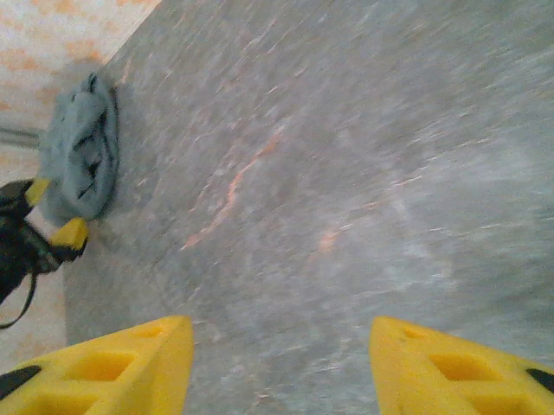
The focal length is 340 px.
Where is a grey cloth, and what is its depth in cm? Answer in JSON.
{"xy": [80, 155], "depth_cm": 43.8}
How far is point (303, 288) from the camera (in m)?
0.267
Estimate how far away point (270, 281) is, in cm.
28.8
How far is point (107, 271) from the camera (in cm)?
48.2
